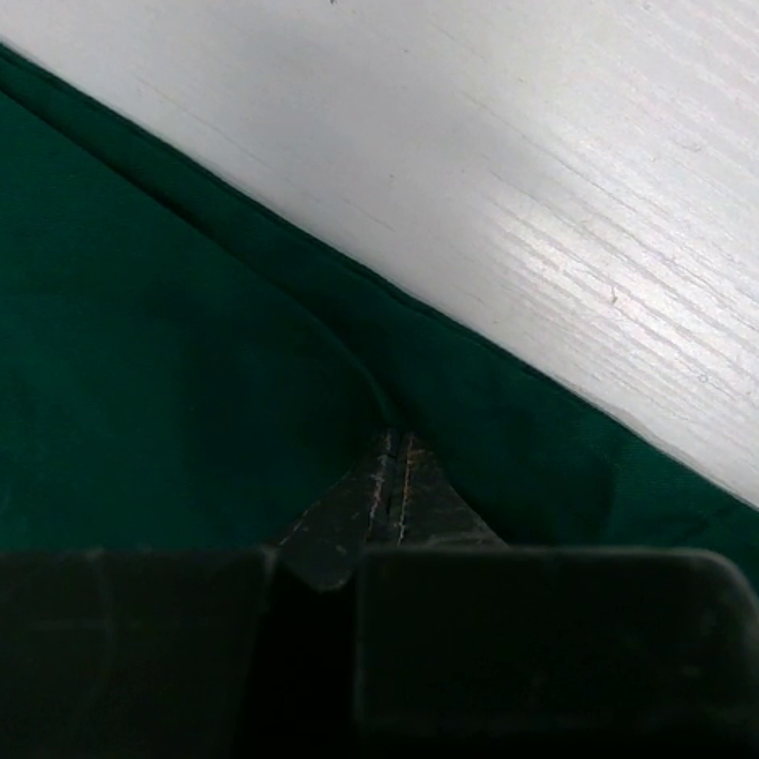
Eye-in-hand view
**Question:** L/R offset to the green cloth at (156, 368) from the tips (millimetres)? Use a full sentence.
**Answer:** Measured sideways from the fingers, the position of the green cloth at (156, 368) is 60 mm to the left.

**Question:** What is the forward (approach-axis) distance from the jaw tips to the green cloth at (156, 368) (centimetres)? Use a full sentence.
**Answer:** Along the gripper's pointing direction, the green cloth at (156, 368) lies ahead of the fingertips by 1.6 cm.

